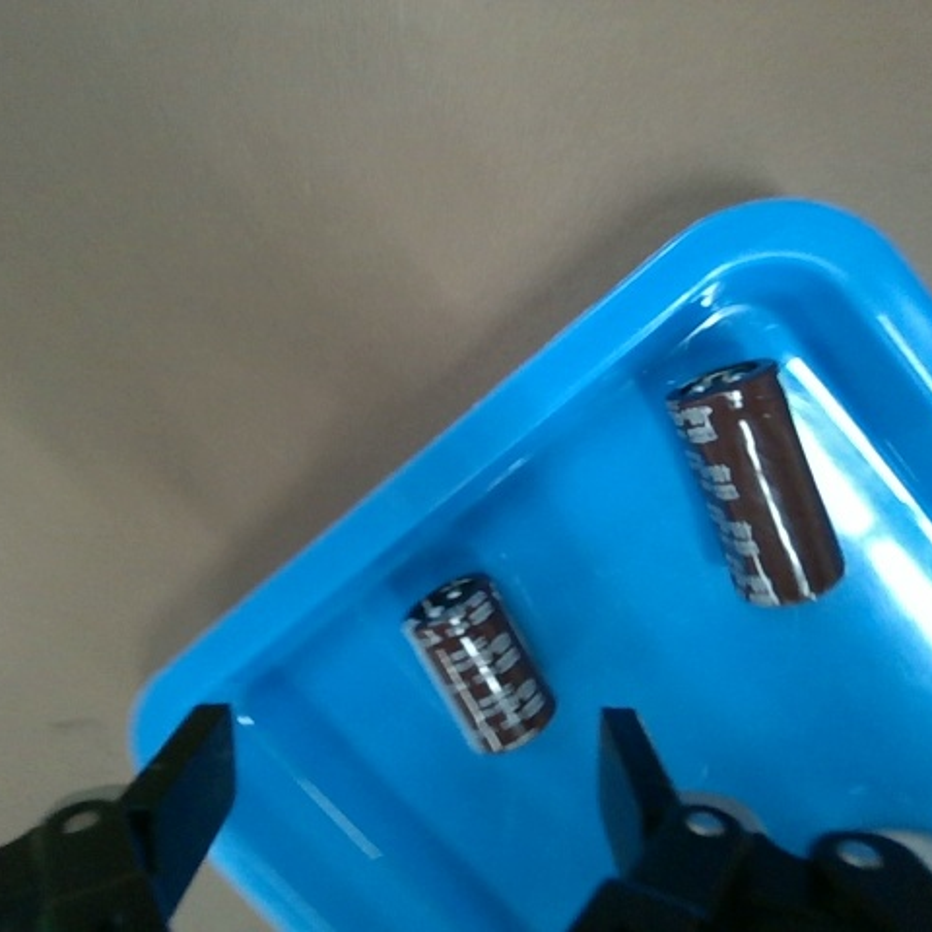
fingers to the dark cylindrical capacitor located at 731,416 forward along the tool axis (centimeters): 3.3
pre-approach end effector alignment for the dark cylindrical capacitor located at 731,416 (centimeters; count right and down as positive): 7.8, -7.4
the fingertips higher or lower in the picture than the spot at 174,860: higher
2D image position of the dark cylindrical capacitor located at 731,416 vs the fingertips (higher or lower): higher
